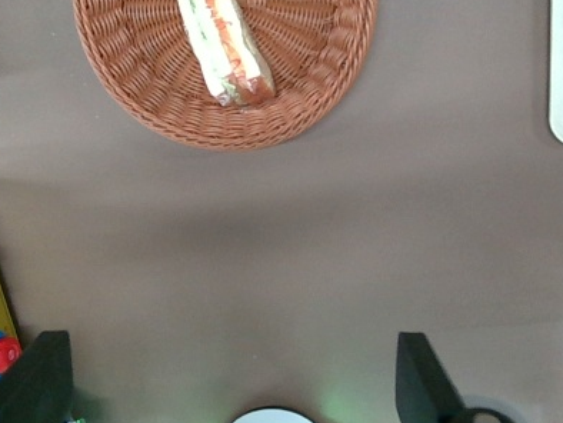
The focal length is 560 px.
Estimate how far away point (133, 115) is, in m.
0.569
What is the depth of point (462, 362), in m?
0.694
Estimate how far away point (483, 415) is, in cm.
10.5
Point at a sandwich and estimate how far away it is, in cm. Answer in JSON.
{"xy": [225, 32], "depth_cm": 50.7}
